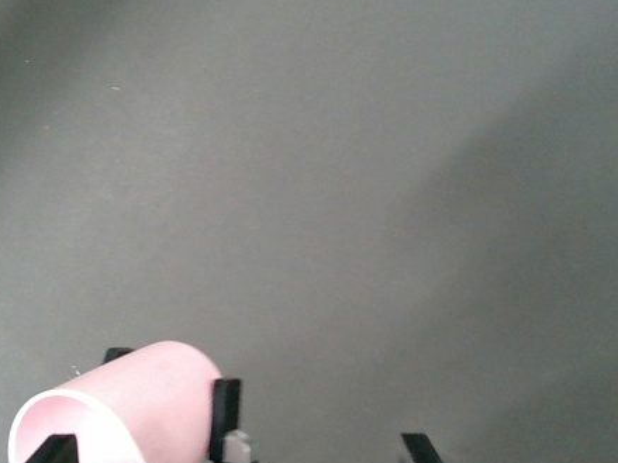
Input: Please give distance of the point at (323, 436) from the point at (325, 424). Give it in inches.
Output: 0.8 inches
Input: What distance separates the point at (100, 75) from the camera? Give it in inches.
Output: 23.3 inches
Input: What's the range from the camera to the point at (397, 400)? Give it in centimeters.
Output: 66.8 centimeters
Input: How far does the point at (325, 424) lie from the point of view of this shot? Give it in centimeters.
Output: 68.9 centimeters
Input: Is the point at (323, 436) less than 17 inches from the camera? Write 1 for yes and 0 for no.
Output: 0
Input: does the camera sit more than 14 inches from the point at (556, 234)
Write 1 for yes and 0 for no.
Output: 1
